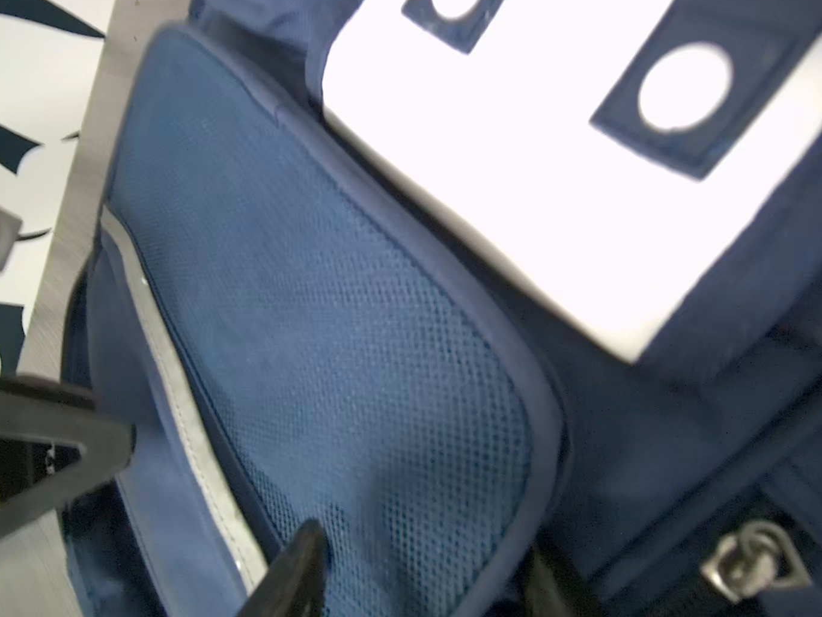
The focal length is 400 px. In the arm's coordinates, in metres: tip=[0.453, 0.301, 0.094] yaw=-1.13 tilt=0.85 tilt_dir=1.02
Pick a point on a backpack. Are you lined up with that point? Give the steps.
Backpack: pixel (562, 250)
Where the gripper would land, going straight down: (435, 536)
Offset right in the image ≈ 0.035 m
Offset up in the image ≈ 0.058 m
Image right, in the arm's axes = (cos(yaw), sin(yaw)) = (cos(-1.13), sin(-1.13)) = (0.427, -0.904)
Image up, in the arm's axes = (-sin(yaw), cos(yaw)) = (0.904, 0.427)
Move = offset right × image right + offset up × image up = 0.035 × (0.427, -0.904) + 0.058 × (0.904, 0.427) = (0.067, -0.007) m
Goal = tip + move = (0.453, 0.301) + (0.067, -0.007) = (0.520, 0.294) m
Distance to move = √(0.067² + (-0.007)²) = 0.067 m
Lined up (within 0.02 m)? 0.067 ≥ 0.02, so no
